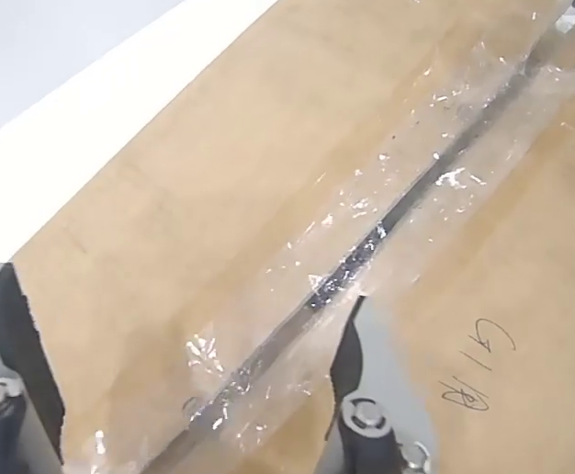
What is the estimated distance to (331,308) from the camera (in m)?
0.179

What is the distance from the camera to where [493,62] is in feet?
0.736

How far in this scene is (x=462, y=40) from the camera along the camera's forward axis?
232 mm

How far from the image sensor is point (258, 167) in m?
0.209

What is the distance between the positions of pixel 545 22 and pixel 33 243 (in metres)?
0.259

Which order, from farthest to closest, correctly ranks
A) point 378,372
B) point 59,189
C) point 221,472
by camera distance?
1. point 59,189
2. point 221,472
3. point 378,372

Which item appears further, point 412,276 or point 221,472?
point 412,276

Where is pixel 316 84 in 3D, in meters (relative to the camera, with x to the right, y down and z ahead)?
(0.013, -0.072, 0.228)

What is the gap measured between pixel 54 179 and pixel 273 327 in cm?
31.5

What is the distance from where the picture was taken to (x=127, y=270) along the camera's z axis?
187 millimetres

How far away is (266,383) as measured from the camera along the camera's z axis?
0.166 m

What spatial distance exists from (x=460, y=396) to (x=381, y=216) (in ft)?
0.249

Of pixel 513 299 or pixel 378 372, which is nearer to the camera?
pixel 378 372

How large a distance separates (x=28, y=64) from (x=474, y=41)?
54.94 inches

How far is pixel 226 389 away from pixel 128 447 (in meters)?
0.045

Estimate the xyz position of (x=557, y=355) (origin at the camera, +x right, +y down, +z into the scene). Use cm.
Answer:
(10.0, 4.5, 18.0)

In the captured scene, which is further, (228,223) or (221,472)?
(228,223)

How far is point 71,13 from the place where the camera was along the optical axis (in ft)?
4.367

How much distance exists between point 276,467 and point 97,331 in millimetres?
92

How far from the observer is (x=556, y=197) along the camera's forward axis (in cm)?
20.7

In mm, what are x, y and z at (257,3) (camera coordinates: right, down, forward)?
(-31, -233, 470)

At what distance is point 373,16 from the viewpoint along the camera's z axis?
24.4cm

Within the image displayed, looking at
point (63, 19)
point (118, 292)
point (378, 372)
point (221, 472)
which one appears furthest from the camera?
point (63, 19)
